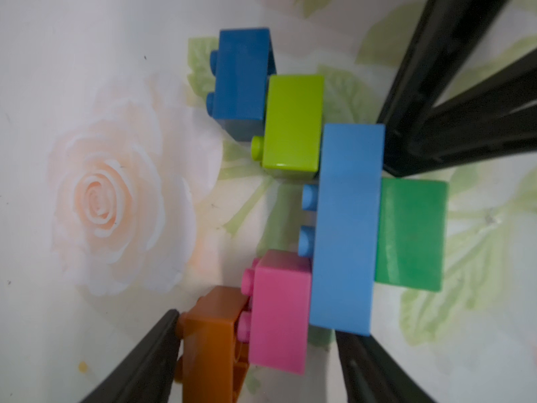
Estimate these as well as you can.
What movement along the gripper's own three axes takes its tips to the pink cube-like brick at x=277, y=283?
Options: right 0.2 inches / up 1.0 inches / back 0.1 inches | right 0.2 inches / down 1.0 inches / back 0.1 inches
right 0.2 inches / up 1.0 inches / back 0.1 inches

